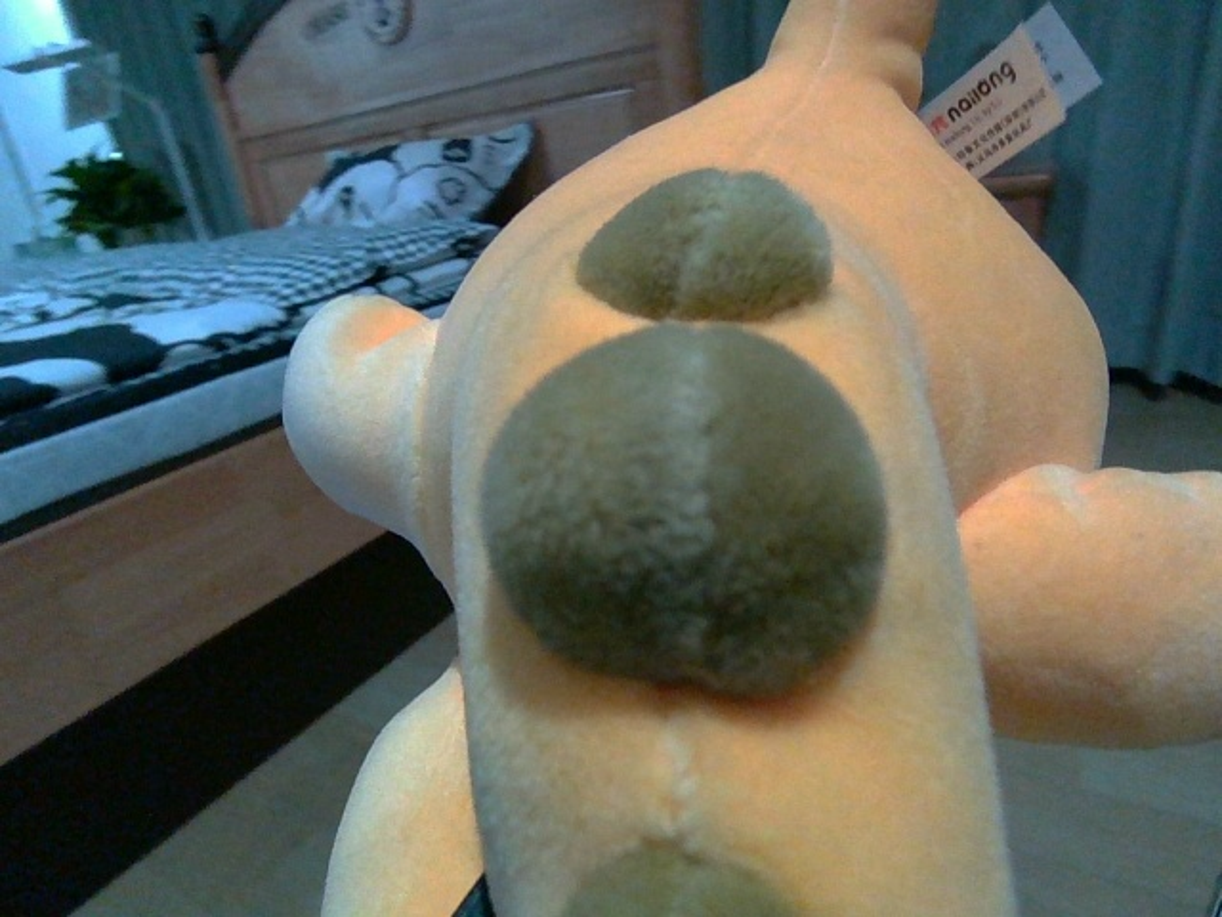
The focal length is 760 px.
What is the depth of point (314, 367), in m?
0.139
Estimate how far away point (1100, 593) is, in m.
0.097
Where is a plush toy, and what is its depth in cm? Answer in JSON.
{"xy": [736, 447], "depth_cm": 5.3}
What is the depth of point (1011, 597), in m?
0.099
